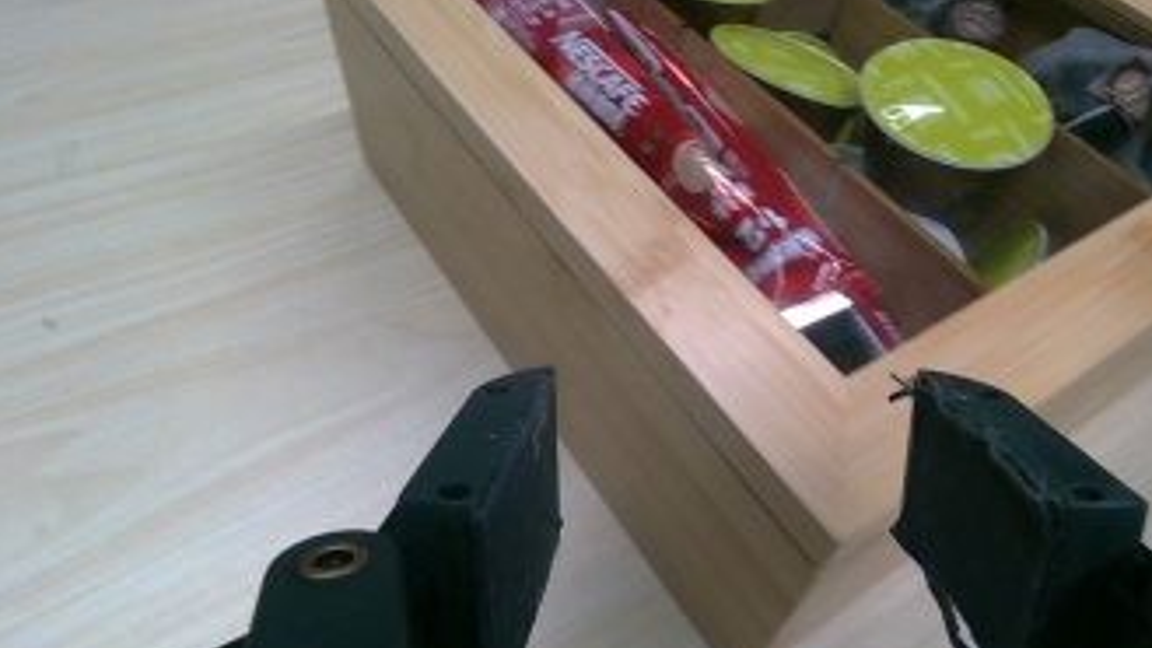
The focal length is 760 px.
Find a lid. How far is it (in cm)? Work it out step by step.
Position in the image: (957, 103)
Opposite edges: (861, 72), (1047, 134)
Apparent size = √((1047 − 861)² + (134 − 72)²) = 196 px
True size ≈ 5.3 cm
Depth = focal length × true size / apparent size = 760 × 5.3 / 196 = 20.6 cm
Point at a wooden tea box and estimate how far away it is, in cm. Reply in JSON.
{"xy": [737, 443], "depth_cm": 13.3}
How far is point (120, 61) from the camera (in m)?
0.304
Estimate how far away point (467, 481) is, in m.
0.076
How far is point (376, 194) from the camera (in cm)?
27.6
